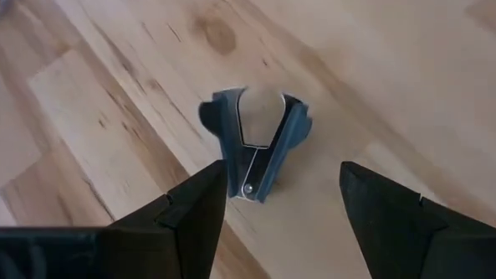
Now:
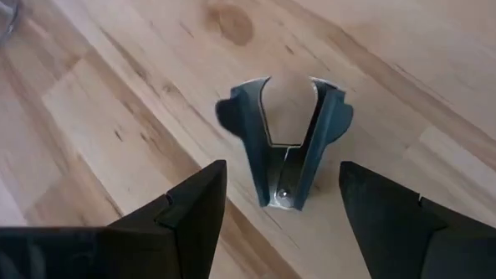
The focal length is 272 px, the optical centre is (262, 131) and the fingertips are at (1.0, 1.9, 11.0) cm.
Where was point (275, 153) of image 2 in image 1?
[248, 153]
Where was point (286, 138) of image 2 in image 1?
[256, 140]
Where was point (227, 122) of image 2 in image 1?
[208, 123]
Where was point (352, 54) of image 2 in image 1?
[317, 72]
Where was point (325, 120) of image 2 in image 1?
[290, 128]
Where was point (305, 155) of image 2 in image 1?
[271, 156]
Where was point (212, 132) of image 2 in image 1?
[190, 128]
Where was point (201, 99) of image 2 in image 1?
[182, 98]
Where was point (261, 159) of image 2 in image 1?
[234, 157]
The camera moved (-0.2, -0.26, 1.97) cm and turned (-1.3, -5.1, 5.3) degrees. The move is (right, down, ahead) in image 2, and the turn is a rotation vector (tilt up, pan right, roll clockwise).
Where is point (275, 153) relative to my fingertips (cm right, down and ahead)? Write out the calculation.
Same point in image 1: (248, 153)
Lens distortion: small
Corrected for the turn = (248, 153) rotated by (1.3, 5.1, -5.3) degrees = (274, 147)
Disparity in y = 147 - 153 = -6 px, too small to triangulate
Depth by eye ≈ 11.6 cm
Right of the camera = (x - centre x) · depth / focal length = (275 - 262) · 11.6 / 272 = 0.6 cm
Down from the camera = (y - centre y) · depth / focal length = (153 - 131) · 11.6 / 272 = 0.9 cm
From the fingertips = (right, down, depth) - fingertips = (0.6, 0.9, 11.6) - (1.0, 1.9, 11.0) = (-0.4, -1.0, 0.6) cm
If I closed now, would that point be between the fingertips? maybe
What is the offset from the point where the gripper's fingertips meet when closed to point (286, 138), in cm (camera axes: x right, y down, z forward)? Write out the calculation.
Same point in image 1: (256, 140)
Lens distortion: small
Corrected for the turn = (256, 140) rotated by (1.3, 5.1, -5.3) degrees = (281, 133)
Disparity in x = 281 - 286 = -5 px, too small to triangulate
Depth by eye ≈ 13.4 cm
Right of the camera = (x - centre x) · depth / focal length = (286 - 262) · 13.4 / 272 = 1.2 cm
Down from the camera = (y - centre y) · depth / focal length = (138 - 131) · 13.4 / 272 = 0.3 cm
From the fingertips = (right, down, depth) - fingertips = (1.2, 0.3, 13.4) - (1.0, 1.9, 11.0) = (0.2, -1.6, 2.4) cm
If I closed now, would that point be between the fingertips? no
